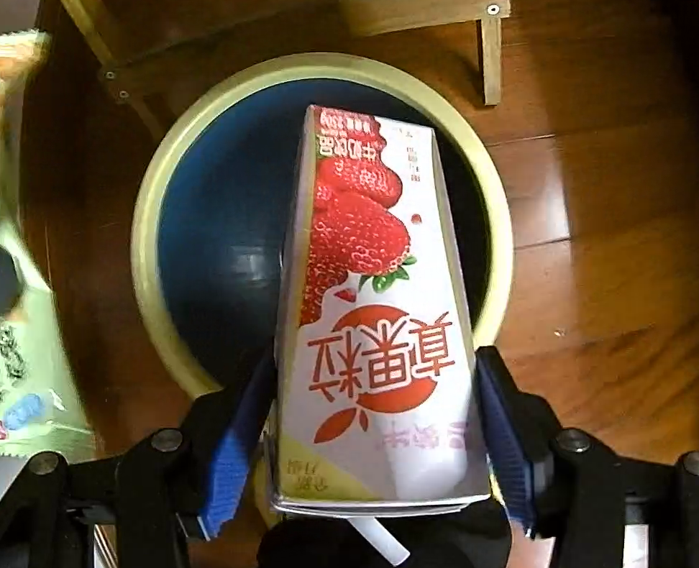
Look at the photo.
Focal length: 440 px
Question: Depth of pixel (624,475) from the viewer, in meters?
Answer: 0.06 m from the camera.

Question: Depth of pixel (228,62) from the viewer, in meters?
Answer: 0.39 m from the camera.

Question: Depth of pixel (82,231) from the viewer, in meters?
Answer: 0.60 m from the camera.

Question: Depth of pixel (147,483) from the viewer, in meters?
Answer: 0.07 m from the camera.

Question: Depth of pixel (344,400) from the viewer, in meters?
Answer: 0.11 m from the camera.

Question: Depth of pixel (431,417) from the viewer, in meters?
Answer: 0.10 m from the camera.

